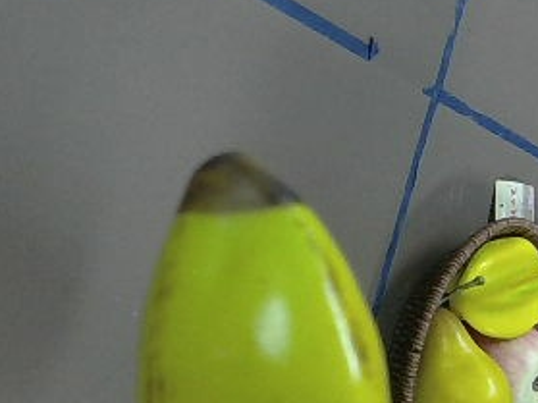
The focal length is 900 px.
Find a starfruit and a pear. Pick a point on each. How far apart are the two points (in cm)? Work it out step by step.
Starfruit: pixel (500, 297), depth ≈ 65.5 cm
Pear: pixel (461, 396), depth ≈ 61.8 cm
Offset across the image ≈ 7.3 cm
Depth offset = 65.5 − 61.8 = 3.7 cm
Straight-line distance = √(offset across the image² + depth offset²) = √(7.3² + 3.7²) = 8.2 cm
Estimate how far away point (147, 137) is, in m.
0.478
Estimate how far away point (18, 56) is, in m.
0.415
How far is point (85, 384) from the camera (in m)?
0.474
